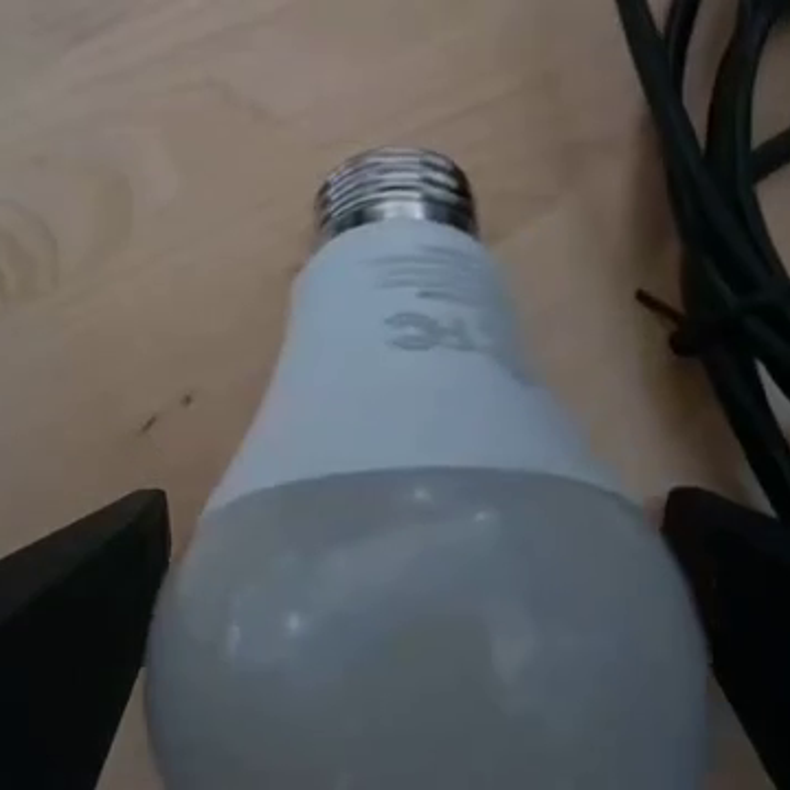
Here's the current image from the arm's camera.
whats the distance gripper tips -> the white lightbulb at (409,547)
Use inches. The gap is 2.1 inches.
